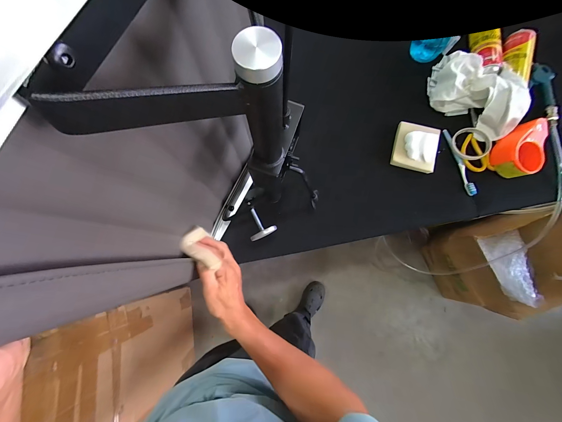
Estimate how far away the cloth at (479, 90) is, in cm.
60.7
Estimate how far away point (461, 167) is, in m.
0.61
